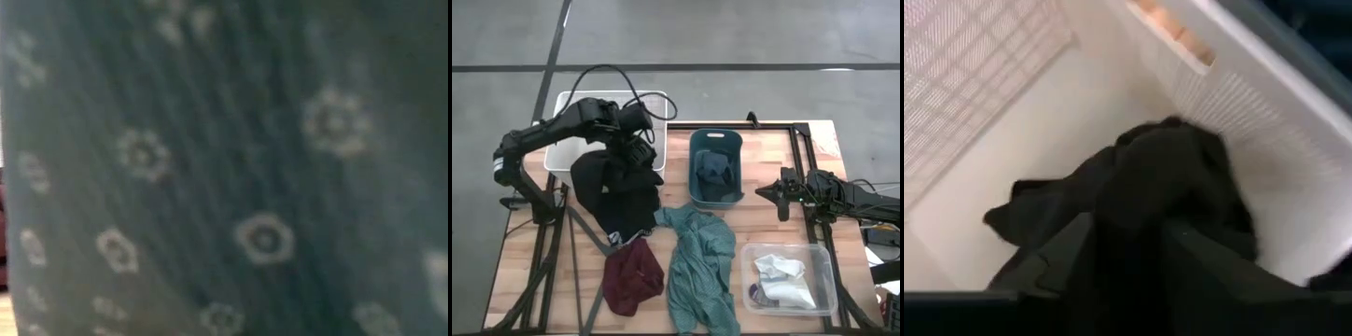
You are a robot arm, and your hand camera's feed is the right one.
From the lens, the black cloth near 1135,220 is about 100mm away.
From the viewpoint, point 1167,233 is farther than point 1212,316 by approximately 25mm.
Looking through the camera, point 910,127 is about 277mm away.
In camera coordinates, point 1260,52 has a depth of 180mm.
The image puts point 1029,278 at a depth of 61mm.
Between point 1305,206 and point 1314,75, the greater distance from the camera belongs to point 1314,75.
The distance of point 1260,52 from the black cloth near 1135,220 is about 133mm.
